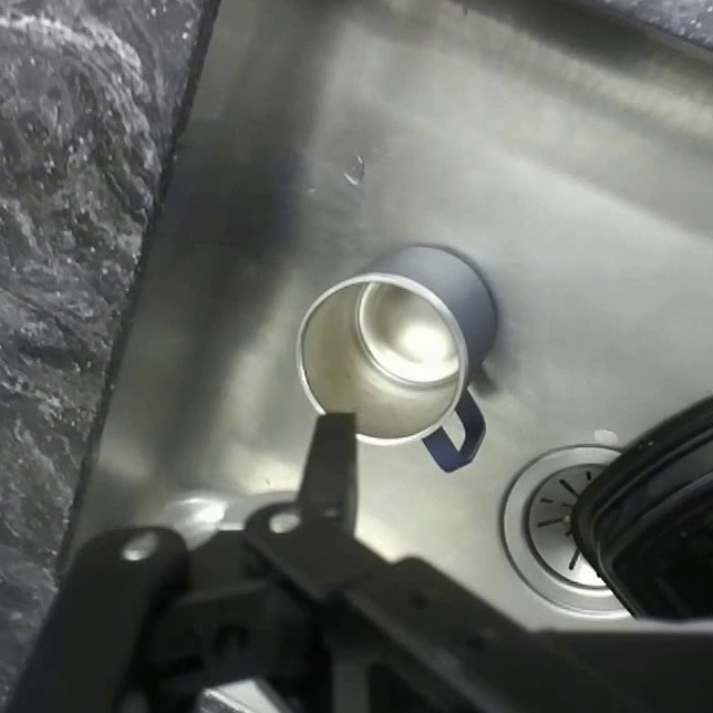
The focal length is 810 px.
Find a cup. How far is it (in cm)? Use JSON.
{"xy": [401, 323], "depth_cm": 49.7}
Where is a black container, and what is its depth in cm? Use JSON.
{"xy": [701, 550], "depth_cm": 44.3}
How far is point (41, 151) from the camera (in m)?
0.38
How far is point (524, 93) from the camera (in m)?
0.44
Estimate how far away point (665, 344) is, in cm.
45.8
